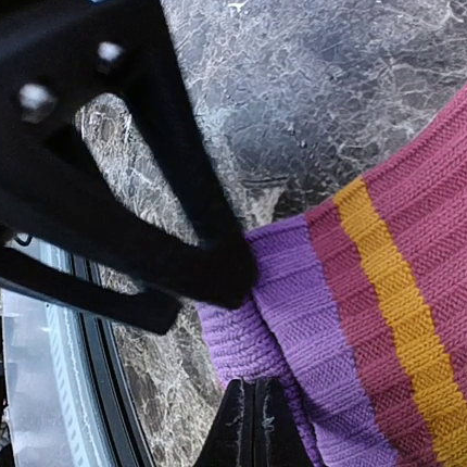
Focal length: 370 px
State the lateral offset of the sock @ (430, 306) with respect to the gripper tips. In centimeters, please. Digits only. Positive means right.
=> 4
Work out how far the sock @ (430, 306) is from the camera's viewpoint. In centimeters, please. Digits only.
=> 7
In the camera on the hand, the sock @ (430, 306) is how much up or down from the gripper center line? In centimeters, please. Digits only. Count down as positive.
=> -4
